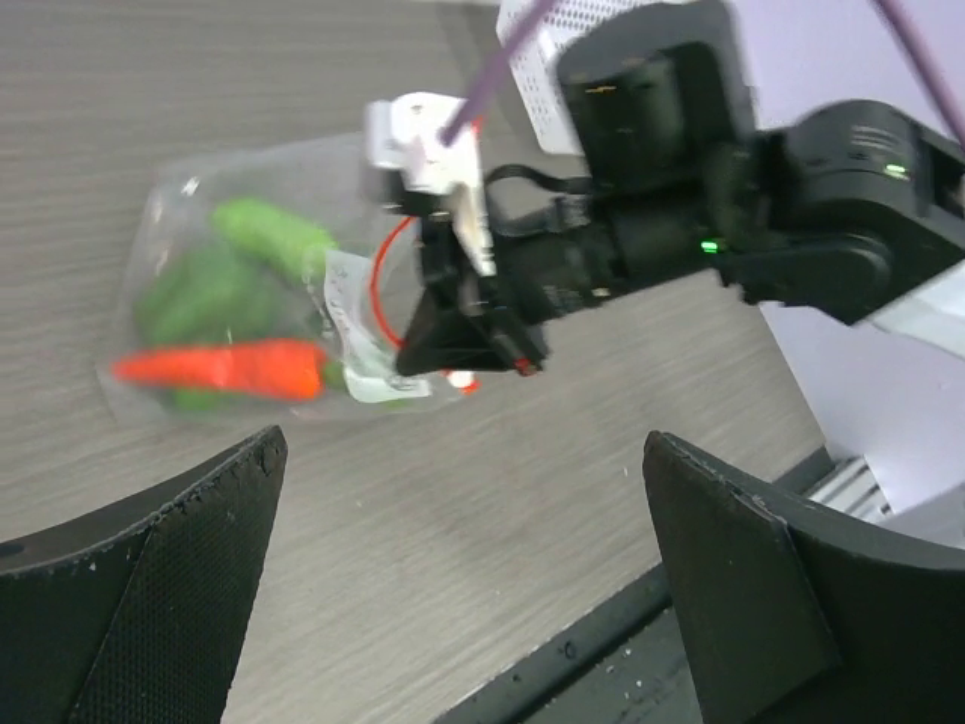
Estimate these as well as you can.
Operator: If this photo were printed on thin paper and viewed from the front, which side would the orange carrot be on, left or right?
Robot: left
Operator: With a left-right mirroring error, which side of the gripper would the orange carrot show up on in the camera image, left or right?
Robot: right
